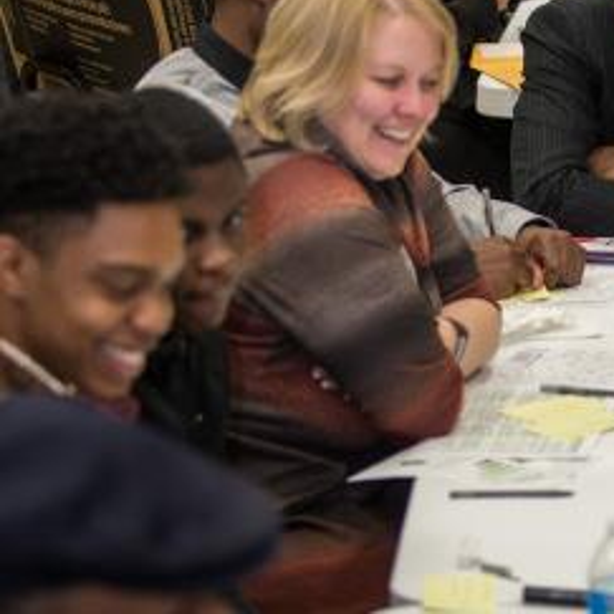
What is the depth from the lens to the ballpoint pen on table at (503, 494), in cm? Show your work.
Opposite edges: (447, 494), (574, 494)
Actual size across the line of sight: about 15.8 cm
Apparent size = 574 - 447 = 127 px
Focal length: about 3620 px
Distance from the camera = focal length * actual size / apparent size = 3620 * 15.8 / 127 = 450.4 cm
